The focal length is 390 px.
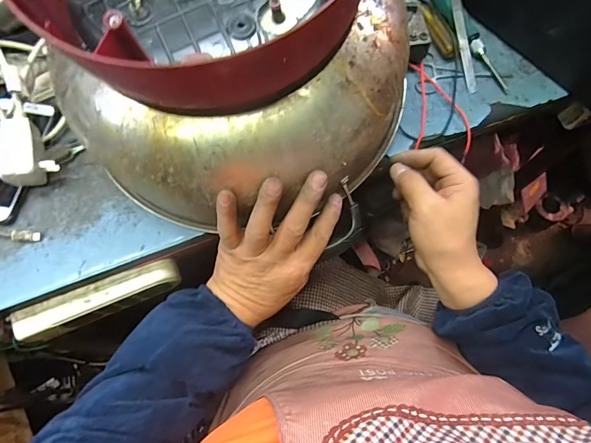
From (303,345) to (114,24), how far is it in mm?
348

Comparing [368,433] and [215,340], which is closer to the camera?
[368,433]

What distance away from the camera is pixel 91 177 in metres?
0.458

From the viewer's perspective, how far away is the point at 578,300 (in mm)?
1205

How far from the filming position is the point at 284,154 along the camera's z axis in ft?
1.069

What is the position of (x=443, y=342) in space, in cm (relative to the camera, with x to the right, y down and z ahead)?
(15.6, 12.8, 40.0)

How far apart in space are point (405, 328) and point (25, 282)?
40.4 cm

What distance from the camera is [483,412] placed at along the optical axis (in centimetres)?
25.0

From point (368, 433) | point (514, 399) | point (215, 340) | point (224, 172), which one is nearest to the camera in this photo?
point (368, 433)

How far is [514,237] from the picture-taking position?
4.053ft

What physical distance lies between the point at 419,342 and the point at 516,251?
41.00 inches

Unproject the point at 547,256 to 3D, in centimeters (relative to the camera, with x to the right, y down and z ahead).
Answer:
(82.3, 11.6, 122.8)

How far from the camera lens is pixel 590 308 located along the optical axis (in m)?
1.193

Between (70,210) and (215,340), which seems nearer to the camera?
(215,340)

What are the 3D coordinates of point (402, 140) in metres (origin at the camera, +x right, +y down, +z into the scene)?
(0.128, -0.096, 0.459)

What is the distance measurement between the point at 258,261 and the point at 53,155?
0.936 feet

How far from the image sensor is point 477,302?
37.0 cm

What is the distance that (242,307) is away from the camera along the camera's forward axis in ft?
1.279

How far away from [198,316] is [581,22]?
52.1 centimetres

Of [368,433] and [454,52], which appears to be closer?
[368,433]

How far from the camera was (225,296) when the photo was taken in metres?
0.391

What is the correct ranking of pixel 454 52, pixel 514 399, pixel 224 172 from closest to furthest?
pixel 514 399
pixel 224 172
pixel 454 52

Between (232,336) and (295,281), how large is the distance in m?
0.079
